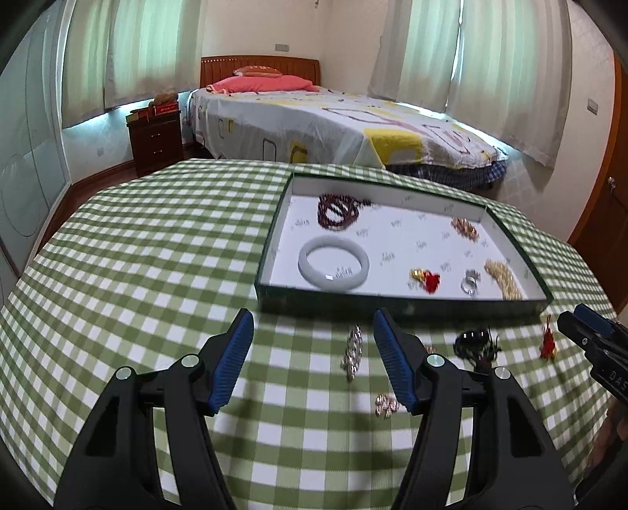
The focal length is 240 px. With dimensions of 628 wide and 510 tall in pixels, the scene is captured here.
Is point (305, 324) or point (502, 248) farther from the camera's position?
point (502, 248)

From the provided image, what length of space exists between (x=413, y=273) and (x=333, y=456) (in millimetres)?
185

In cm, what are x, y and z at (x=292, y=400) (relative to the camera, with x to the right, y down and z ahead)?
(-1.4, 9.7, 13.7)

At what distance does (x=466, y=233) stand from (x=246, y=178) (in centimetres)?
35.7

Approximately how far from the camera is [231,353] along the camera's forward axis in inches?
3.19

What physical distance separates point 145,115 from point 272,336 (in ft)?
6.709

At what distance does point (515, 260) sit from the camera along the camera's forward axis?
0.837 ft

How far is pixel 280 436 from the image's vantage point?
0.385ft

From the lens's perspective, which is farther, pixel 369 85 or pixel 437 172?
pixel 369 85

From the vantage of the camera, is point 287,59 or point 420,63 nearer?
point 420,63

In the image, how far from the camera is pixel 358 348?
6.76 inches

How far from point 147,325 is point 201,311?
0.052 meters

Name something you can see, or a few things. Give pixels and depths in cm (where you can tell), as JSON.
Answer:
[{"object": "dark nightstand", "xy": [155, 137], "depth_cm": 146.6}, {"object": "shallow dark green box", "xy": [400, 306], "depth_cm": 17.4}, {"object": "silver ring", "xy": [470, 281]}, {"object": "white bangle", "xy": [334, 264]}, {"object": "silver chain", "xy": [353, 351]}, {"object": "bed", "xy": [334, 118], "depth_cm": 54.9}]

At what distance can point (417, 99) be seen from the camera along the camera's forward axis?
1.471 m

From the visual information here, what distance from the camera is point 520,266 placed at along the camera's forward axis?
0.243 metres

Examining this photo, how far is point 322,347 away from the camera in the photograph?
6.71 inches

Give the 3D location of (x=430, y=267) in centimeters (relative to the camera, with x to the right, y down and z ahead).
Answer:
(13.0, 1.6, 24.8)

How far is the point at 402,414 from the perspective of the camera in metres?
0.131
